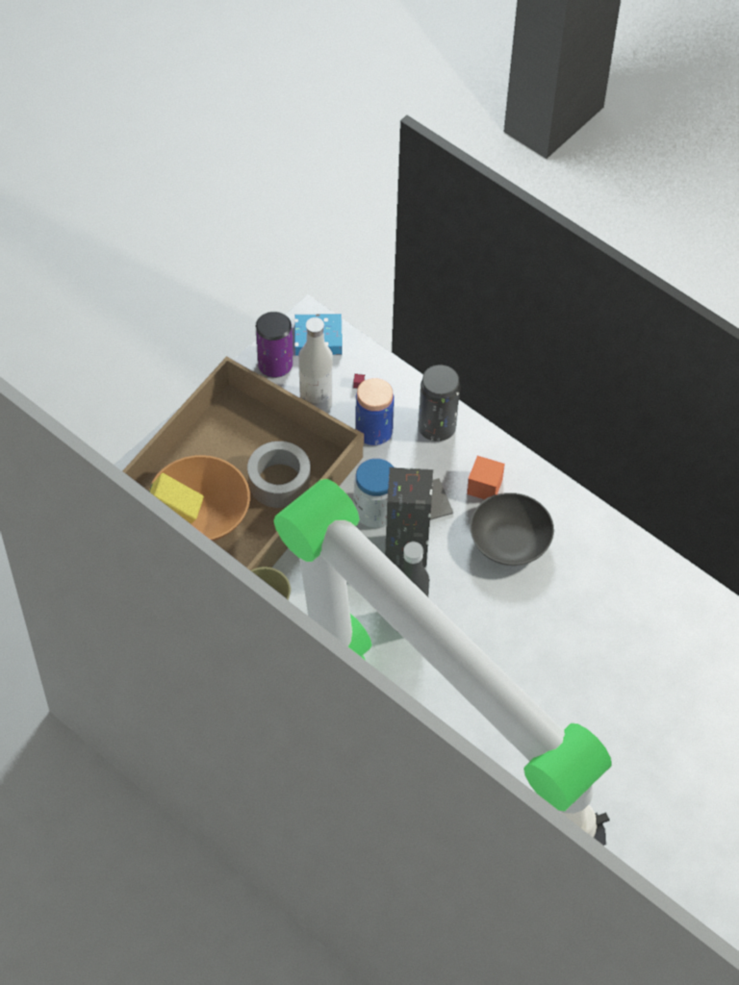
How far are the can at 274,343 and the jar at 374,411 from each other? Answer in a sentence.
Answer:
A string stretched from the can at 274,343 to the jar at 374,411 would measure 0.8 ft.
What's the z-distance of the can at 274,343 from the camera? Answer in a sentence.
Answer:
The can at 274,343 appears at a camera distance of 11.6 ft.
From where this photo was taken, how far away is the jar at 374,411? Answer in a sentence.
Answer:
From where the picture was taken, the jar at 374,411 is about 11.3 ft away.
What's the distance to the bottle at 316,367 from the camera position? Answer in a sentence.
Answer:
The depth at the bottle at 316,367 is 11.3 ft.
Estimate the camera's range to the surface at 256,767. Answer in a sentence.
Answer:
In this image, the depth of the surface at 256,767 is roughly 10.6 ft.
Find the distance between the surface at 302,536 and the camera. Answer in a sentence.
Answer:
The distance between the camera and the surface at 302,536 comes out to 9.4 ft.
